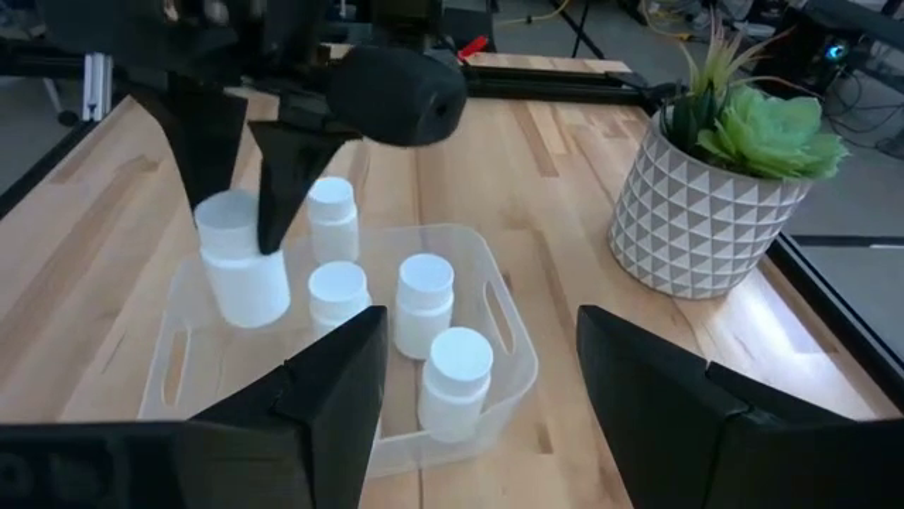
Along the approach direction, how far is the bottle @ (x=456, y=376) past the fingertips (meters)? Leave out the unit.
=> 0.112
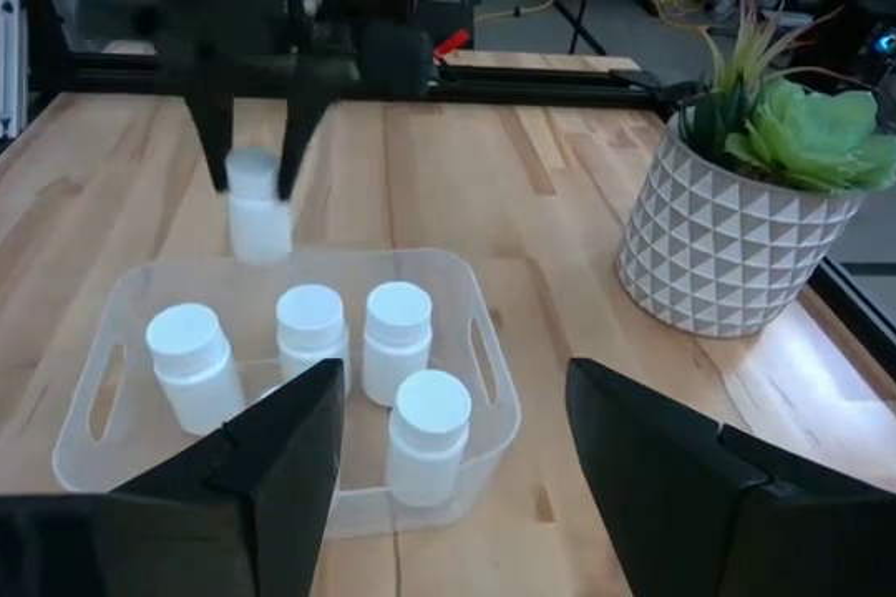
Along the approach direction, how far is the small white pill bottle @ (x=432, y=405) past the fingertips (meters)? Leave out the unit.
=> 0.122
